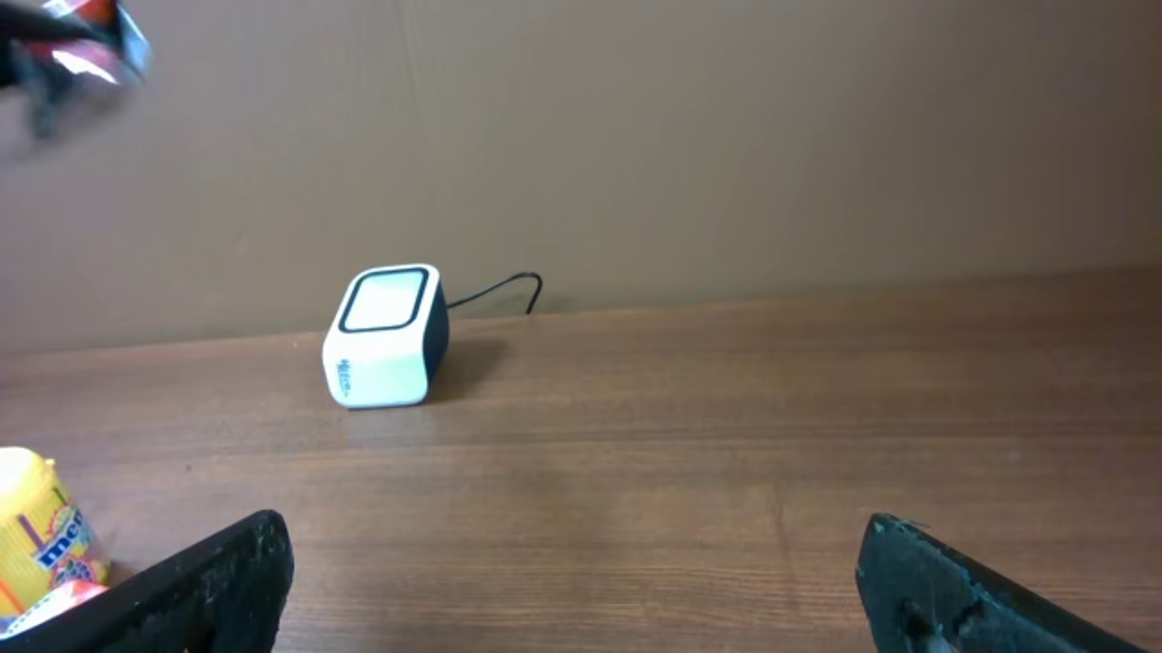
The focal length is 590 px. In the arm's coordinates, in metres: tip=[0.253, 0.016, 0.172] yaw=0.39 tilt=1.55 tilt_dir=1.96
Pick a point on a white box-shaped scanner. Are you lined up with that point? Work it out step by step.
White box-shaped scanner: pixel (385, 345)
Going straight down, the gripper lands: below the picture
Error right in the picture ≈ -0.177 m
Error up in the picture ≈ 0.360 m
Picture right, in the arm's axes = (cos(yaw), sin(yaw)) = (cos(0.39), sin(0.39)) = (0.925, 0.380)
Picture up, in the arm's axes = (-sin(yaw), cos(yaw)) = (-0.380, 0.925)
Move = error right × picture right + error up × picture up = -0.177 × (0.925, 0.380) + 0.360 × (-0.380, 0.925) = (-0.301, 0.266) m
Goal = tip + move = (0.253, 0.016) + (-0.301, 0.266) = (-0.048, 0.282) m
Length of the move = √((-0.301)² + 0.266²) = 0.402 m
Lined up (within 0.02 m)? 0.402 ≥ 0.02, so no
